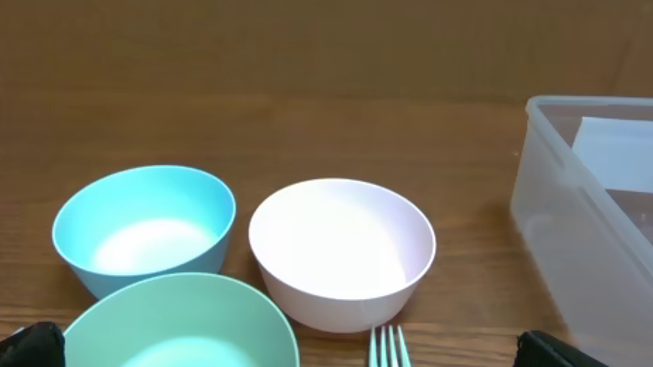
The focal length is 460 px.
Q: depth from camera for the point at (143,2)
A: Roughly 529 millimetres
Q: how far away is the point at (332,88) from the camera in this shot
A: Roughly 592 millimetres
Q: So how far is the point at (143,2) from the point at (417,318)?
A: Roughly 469 millimetres
